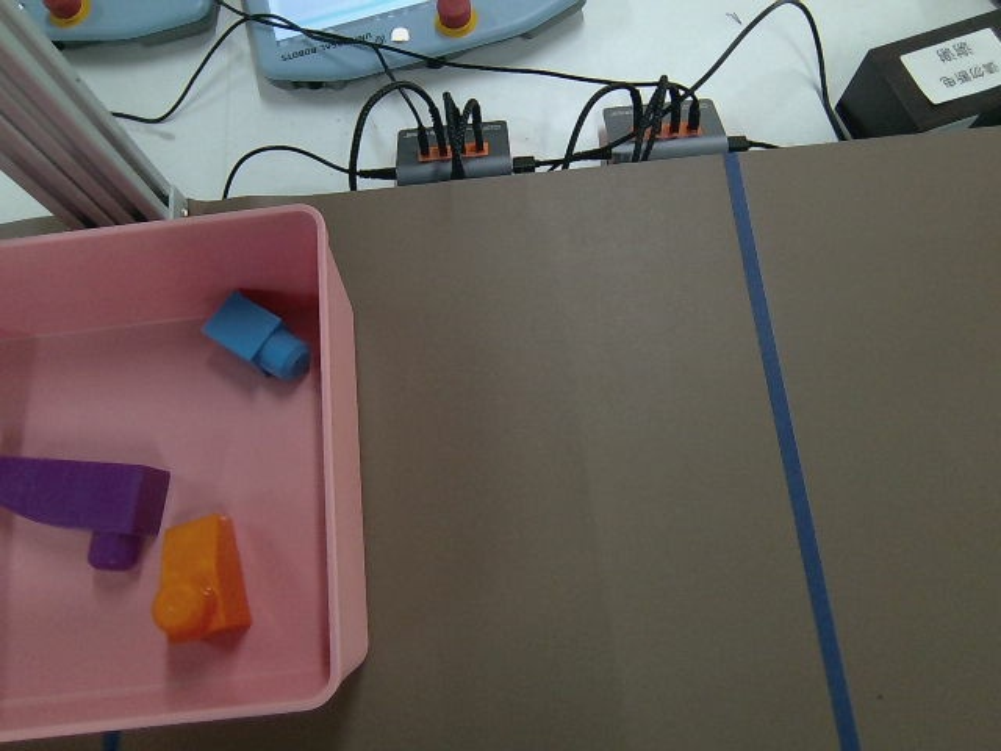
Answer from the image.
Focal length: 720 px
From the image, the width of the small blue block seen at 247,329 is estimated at 3.0 centimeters.
